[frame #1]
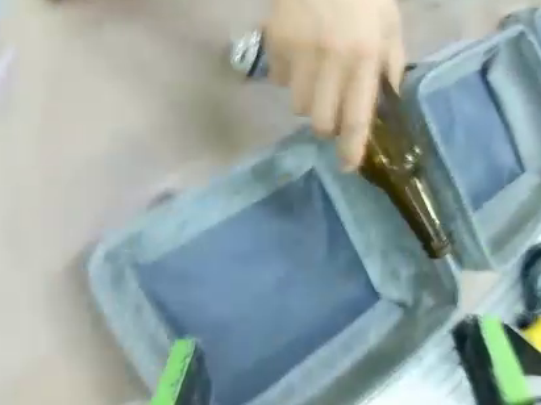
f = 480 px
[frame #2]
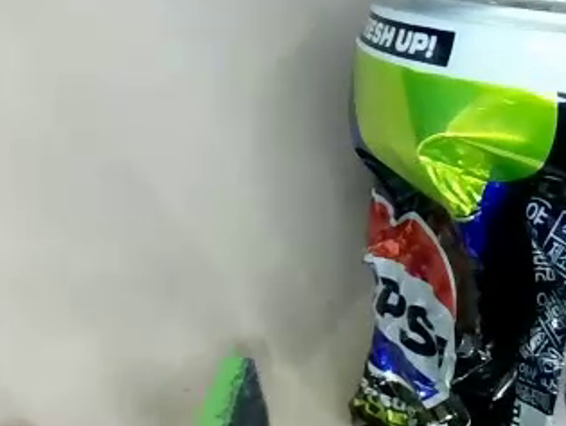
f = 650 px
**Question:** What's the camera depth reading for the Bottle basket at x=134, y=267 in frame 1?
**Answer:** 38.7 centimeters

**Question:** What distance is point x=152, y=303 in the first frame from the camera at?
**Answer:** 39.2 centimeters

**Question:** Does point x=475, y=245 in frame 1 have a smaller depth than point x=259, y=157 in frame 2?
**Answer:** No

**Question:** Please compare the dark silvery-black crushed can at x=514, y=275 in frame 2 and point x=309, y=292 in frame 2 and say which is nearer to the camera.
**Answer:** The dark silvery-black crushed can at x=514, y=275 in frame 2

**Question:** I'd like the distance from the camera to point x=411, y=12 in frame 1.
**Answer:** 59.5 centimeters

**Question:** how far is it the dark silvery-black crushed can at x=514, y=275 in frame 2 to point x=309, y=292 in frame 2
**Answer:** 6.7 centimeters

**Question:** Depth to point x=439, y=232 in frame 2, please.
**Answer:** 10.4 centimeters

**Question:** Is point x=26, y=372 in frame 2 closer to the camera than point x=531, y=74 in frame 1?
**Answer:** Yes

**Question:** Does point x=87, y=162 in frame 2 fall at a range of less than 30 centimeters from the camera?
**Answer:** Yes

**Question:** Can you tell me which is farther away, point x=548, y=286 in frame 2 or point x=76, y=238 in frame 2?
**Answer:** Point x=76, y=238 in frame 2

